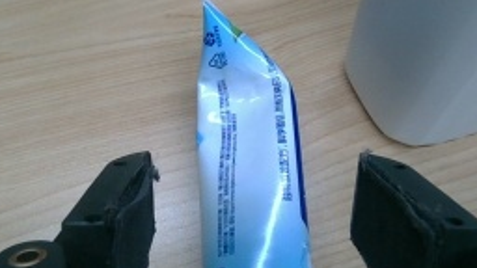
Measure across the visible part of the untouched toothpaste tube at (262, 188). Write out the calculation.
Real size ≈ 3.9 cm
Opposite edges: (202, 192), (302, 186)
Size in the image = √((302 − 202)² + (192 − 186)²) = 100 px
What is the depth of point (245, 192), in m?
0.153
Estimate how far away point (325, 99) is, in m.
0.211
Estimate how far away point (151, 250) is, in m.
0.177
